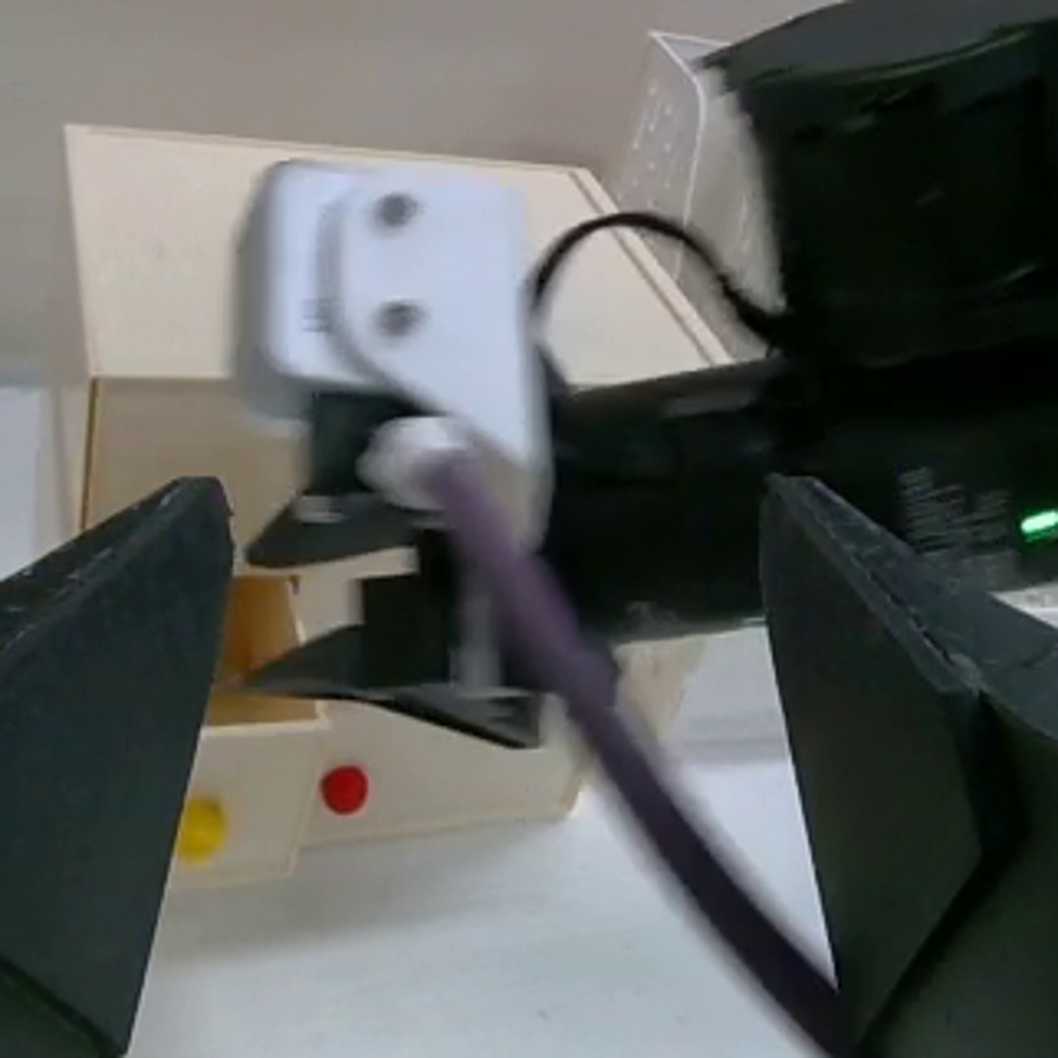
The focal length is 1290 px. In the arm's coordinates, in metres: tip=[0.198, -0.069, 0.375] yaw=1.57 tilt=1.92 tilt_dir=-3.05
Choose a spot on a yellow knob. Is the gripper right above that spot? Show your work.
Yellow knob: pixel (215, 829)
Spot straight below the gripper: below the image
Offset right in the image ≈ -0.032 m
Offset up in the image ≈ 0.145 m
Image right, in the arm's axes = (cos(yaw), sin(yaw)) = (cos(1.57), sin(1.57)) = (0.001, 1.000)
Image up, in the arm's axes = (-sin(yaw), cos(yaw)) = (-1.000, 0.001)
Move = offset right * image right + offset up * image up = -0.032 * (0.001, 1.000) + 0.145 * (-1.000, 0.001) = (-0.145, -0.032) m
Goal = tip + move = (0.198, -0.069) + (-0.145, -0.032) = (0.053, -0.101) m
Length of the move = sqrt((-0.145)^2 + (-0.032)^2) = 0.148 m
Lined up (within 0.02 m)? 0.148 >= 0.02, so no
